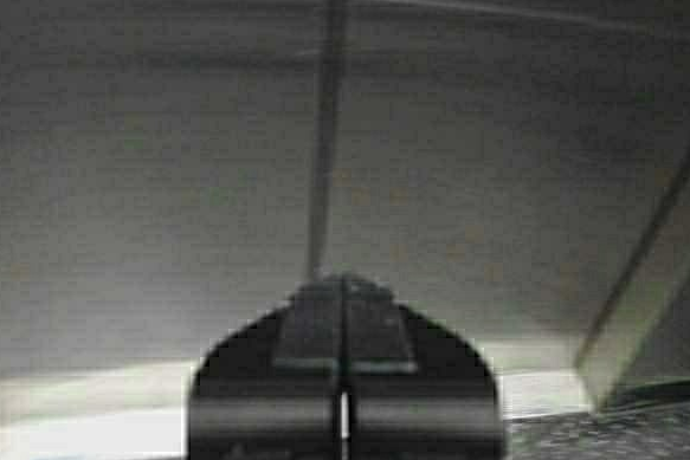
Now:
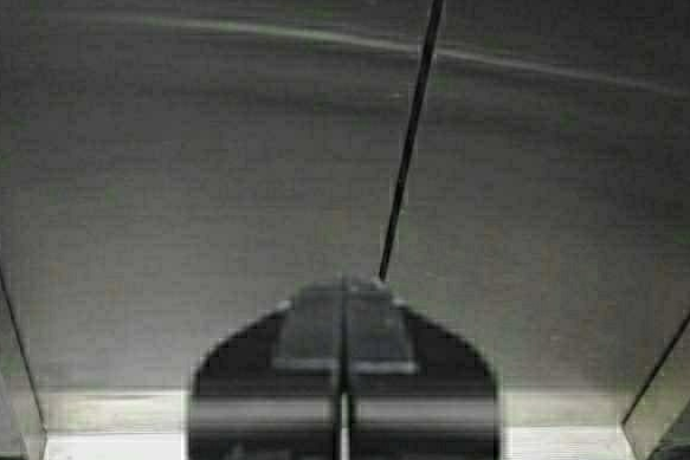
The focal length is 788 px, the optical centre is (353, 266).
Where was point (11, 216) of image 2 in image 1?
out of view
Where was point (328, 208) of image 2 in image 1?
[255, 173]
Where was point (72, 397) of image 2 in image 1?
[5, 386]
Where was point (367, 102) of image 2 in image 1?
[286, 58]
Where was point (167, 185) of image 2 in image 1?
[76, 159]
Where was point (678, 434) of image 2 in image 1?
[631, 377]
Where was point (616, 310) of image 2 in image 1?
[564, 257]
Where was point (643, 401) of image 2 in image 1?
[595, 344]
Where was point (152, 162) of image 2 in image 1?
[56, 136]
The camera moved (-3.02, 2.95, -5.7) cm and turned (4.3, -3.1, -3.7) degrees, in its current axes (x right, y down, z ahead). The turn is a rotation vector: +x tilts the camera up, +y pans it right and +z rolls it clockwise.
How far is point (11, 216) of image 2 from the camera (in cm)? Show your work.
Match in image 1: out of view, so can't triangulate
Estimated depth ≈ 99.4 cm
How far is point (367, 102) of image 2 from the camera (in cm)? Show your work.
Match in image 1: (286, 58)
Lens distortion: small
Without the rotation = (286, 58) rotated by (-4.3, 3.1, 3.7) degrees = (341, 118)
Disparity in x = 341 - 367 = -26 px
Pixels from centre = 341 - 353 = -12 px
Depth = (focal length * move right - pixels from centre * move ahead) / disparity = (788 * (-3.02) - (-12) * (-5.7)) / (-26) = (-2379.76 - 68.4) / (-26) = -2448.16 / (-26) = 94.2 cm
